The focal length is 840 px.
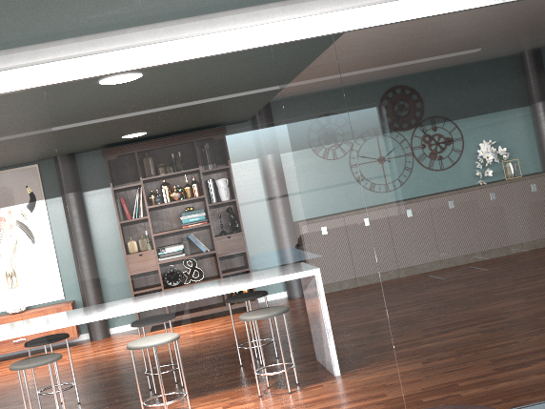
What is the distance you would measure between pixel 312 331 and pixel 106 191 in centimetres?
108

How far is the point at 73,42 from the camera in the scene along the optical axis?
347 centimetres

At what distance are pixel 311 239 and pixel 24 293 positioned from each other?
1.25 meters

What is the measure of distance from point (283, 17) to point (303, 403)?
167 centimetres

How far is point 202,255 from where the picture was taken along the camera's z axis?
11.9 ft

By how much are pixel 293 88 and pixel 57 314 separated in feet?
4.61

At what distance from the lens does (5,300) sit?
9128mm

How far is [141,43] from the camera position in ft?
11.6

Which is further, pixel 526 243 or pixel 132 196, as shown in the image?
pixel 526 243

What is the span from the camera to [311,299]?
3.70m

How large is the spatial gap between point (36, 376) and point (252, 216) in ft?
3.74

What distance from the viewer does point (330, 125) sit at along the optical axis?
12.2 ft

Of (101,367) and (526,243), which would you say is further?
(526,243)

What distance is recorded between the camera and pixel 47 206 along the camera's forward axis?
140 inches

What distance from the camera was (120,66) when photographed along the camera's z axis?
3.57 metres

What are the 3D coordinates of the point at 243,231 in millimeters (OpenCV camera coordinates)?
(-127, 115, 3656)

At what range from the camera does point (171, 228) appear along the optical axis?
11.8 ft

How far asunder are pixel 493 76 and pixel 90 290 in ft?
6.59

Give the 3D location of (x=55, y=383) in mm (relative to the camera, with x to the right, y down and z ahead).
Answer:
(-918, 758, 3550)

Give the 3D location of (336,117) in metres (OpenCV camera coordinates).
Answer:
(0.28, -0.38, 3.72)
